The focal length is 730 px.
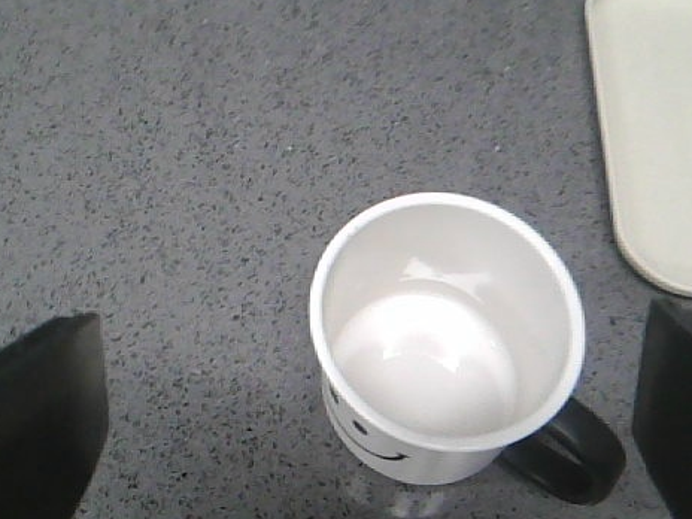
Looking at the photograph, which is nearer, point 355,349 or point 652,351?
point 652,351

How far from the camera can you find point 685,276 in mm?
352

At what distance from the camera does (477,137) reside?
39.1 centimetres

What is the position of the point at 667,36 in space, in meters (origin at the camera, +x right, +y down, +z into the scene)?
(0.193, -0.134, 0.426)

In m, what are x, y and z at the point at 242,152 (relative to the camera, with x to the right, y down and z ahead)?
(-0.054, -0.056, 0.382)

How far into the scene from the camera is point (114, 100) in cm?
39.6

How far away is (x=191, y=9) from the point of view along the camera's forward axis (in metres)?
0.43

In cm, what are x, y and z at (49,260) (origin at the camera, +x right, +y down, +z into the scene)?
(-13.9, 0.0, 35.2)

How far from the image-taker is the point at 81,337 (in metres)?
0.09

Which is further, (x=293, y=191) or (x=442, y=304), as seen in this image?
(x=293, y=191)

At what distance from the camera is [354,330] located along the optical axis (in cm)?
33.3

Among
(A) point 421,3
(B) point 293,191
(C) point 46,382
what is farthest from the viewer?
(A) point 421,3

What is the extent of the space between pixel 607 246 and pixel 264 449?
19.0cm

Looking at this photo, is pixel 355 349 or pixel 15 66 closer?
pixel 355 349

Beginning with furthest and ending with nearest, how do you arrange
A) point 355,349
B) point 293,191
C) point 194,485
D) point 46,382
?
point 293,191
point 355,349
point 194,485
point 46,382

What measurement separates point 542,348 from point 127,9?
308 millimetres

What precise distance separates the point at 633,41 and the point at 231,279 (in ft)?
0.90

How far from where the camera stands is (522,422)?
0.24m

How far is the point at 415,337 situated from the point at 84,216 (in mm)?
171

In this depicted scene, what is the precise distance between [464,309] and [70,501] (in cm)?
26.2

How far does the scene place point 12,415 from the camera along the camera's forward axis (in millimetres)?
80

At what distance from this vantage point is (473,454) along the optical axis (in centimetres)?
24.0

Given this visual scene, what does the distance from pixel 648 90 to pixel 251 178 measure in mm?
230
